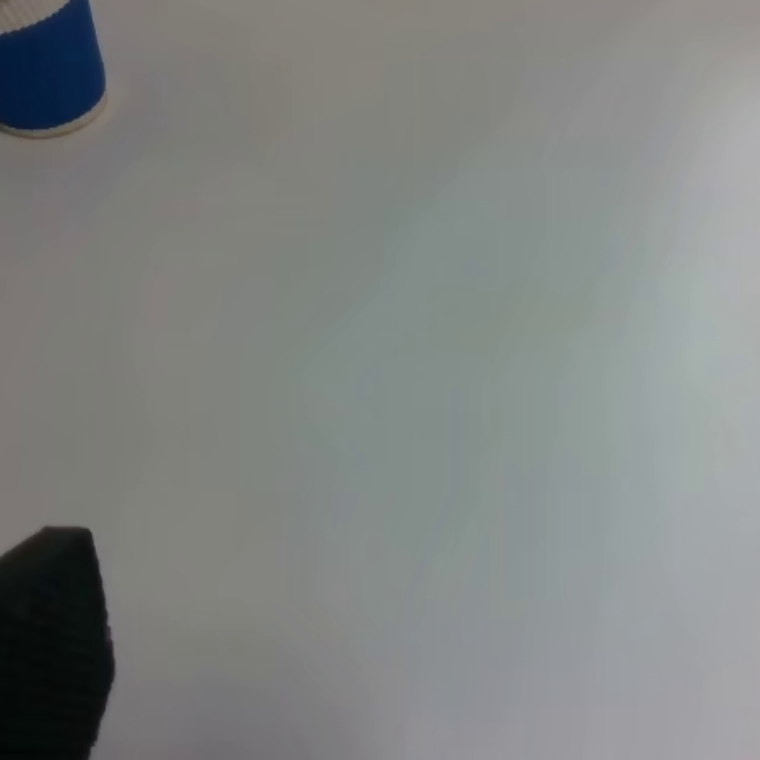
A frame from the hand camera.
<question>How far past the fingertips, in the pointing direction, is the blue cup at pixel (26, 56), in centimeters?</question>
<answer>Roughly 38.6 centimeters</answer>
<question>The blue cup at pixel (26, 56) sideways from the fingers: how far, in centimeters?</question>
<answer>21.3 centimeters left</answer>
